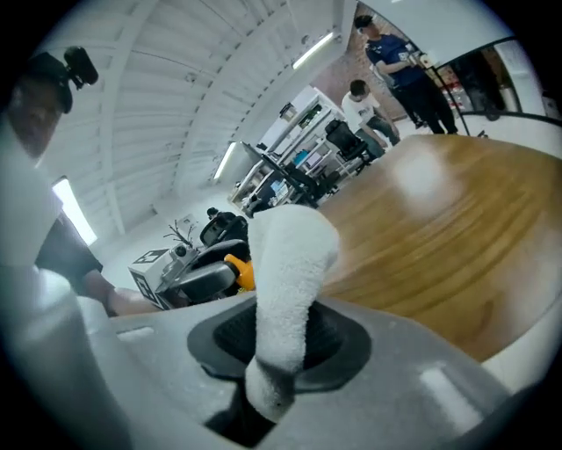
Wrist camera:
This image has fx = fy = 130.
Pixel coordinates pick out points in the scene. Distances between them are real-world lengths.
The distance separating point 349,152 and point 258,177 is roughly 2.41 meters.
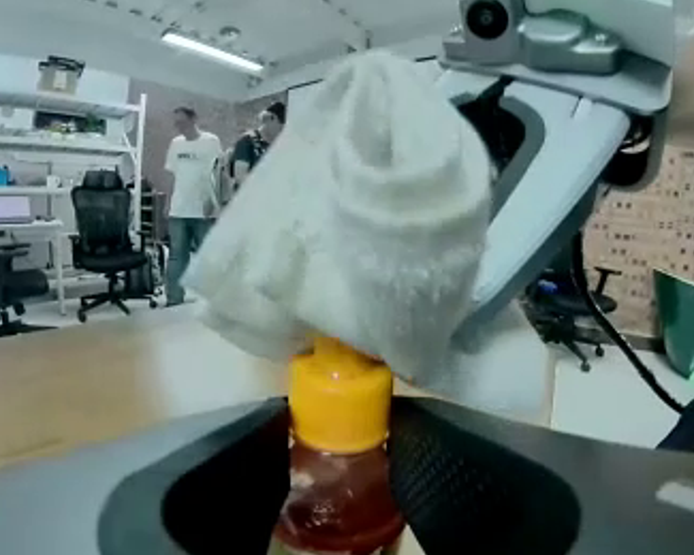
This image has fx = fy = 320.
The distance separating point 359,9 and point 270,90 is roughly 1.86 meters.
